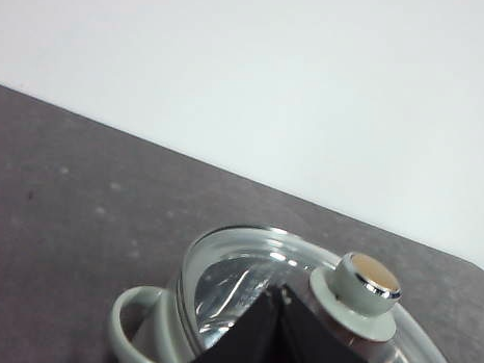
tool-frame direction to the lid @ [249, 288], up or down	Down.
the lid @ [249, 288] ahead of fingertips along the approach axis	24.3cm.
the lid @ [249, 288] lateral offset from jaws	Left by 2.4cm.
